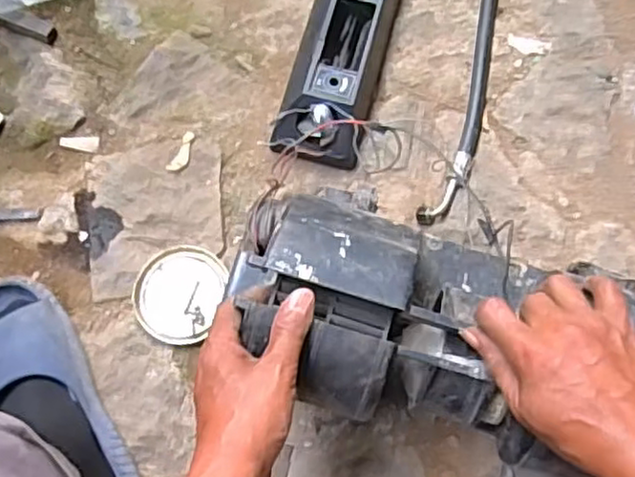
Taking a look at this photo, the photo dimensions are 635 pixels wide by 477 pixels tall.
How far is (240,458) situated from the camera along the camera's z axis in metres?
0.406

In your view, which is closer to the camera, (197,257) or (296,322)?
(296,322)

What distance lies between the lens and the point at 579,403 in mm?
402

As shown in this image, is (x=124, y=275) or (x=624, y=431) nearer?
(x=624, y=431)

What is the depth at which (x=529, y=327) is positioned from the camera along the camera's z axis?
0.431 meters

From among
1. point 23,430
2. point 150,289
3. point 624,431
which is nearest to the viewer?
point 624,431

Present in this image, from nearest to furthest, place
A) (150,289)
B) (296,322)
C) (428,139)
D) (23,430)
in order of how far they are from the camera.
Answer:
(296,322) < (23,430) < (150,289) < (428,139)

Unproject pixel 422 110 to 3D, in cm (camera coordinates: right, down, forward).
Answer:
(13.0, -15.8, 85.2)

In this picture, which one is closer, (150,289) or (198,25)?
(150,289)

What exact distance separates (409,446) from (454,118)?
1.288ft

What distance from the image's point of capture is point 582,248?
2.657 ft

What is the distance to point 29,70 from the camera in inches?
33.01

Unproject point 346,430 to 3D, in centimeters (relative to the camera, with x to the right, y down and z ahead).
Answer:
(3.1, 20.4, 73.6)

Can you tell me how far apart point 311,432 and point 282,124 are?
0.345 meters

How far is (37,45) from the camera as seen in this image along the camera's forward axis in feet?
2.804

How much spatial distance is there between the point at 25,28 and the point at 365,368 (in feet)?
2.125

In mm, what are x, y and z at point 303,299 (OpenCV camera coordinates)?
(-9, 41, 466)

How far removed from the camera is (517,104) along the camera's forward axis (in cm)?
85.6

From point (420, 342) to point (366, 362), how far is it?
61mm

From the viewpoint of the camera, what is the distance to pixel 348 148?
813 mm

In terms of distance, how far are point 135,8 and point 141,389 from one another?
46.9cm

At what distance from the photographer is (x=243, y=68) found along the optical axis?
0.859 meters

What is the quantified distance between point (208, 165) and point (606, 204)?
1.576 ft
